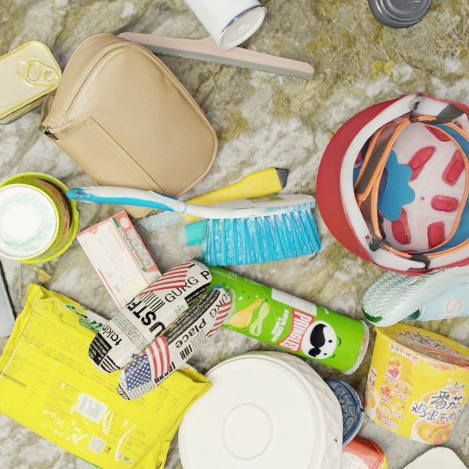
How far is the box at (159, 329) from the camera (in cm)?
70.9
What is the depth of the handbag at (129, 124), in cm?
72.2
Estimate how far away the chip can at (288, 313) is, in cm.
79.4
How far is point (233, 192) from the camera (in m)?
0.796
